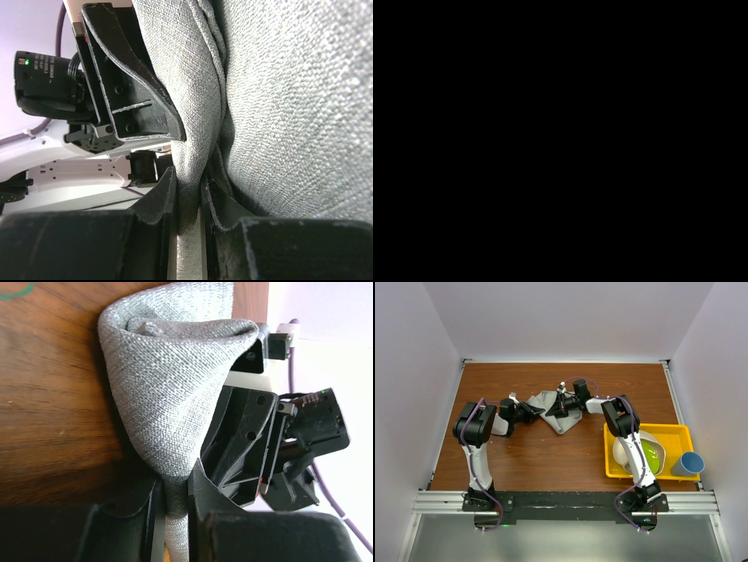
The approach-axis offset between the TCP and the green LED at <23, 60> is 11.2 centimetres.
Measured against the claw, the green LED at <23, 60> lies left.
